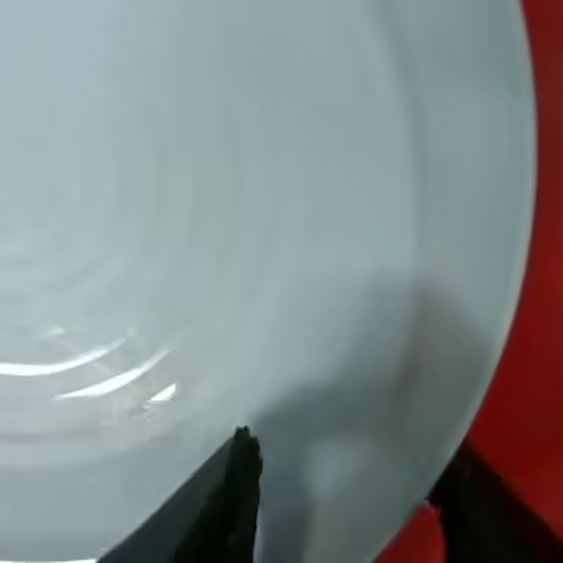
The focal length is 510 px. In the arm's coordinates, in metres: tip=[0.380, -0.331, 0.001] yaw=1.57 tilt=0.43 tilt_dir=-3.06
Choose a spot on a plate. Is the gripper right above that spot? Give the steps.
Plate: pixel (164, 205)
Going straight down, the gripper lands at: (347, 453)
Gap right in the image ~ -0.039 m
Gap up in the image ~ 0.049 m
Image right, in the arm's axes = (cos(yaw), sin(yaw)) = (cos(1.57), sin(1.57)) = (0.001, 1.000)
Image up, in the arm's axes = (-sin(yaw), cos(yaw)) = (-1.000, 0.001)
Move = gap right * image right + gap up * image up = -0.039 * (0.001, 1.000) + 0.049 * (-1.000, 0.001) = (-0.049, -0.039) m
Target = tip + move = (0.380, -0.331) + (-0.049, -0.039) = (0.331, -0.370) m
Distance to move = sqrt((-0.049)**2 + (-0.039)**2) = 0.063 m
Lined up (within 0.02 m)? 0.063 >= 0.02, so no
